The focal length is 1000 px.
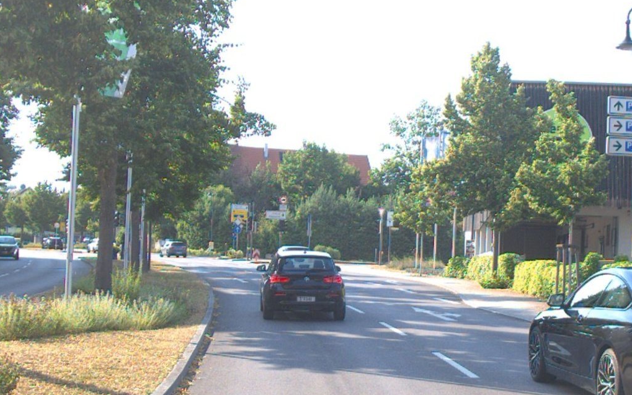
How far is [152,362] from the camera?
484 inches

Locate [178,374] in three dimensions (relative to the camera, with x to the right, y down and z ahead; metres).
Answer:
(-1.56, 1.91, 11.36)

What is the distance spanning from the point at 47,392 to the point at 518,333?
1142 cm

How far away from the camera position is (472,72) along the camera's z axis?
3867 cm

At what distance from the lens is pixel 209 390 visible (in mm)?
10717

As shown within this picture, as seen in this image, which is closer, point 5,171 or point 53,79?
point 53,79

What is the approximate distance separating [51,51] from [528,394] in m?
5.99

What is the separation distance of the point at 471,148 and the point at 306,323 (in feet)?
63.3

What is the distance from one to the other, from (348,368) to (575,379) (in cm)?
307

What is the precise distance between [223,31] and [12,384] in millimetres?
15667

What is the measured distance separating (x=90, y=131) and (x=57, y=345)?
609 centimetres

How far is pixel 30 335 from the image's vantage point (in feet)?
49.3

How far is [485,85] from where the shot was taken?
38.5m

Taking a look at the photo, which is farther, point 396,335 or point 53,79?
point 396,335

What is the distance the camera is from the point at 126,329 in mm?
17153

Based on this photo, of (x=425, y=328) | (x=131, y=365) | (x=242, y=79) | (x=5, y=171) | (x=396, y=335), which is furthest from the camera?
(x=5, y=171)

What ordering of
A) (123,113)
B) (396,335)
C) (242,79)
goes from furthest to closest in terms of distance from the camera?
(242,79), (123,113), (396,335)

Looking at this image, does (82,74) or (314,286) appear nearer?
(82,74)

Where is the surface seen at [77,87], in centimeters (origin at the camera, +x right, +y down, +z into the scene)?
(-230, -101, 987)

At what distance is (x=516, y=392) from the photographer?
35.3ft

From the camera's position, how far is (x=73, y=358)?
12.2 meters

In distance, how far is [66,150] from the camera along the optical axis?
2109 cm

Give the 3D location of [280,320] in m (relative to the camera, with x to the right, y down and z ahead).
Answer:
(-0.75, 2.49, 21.27)
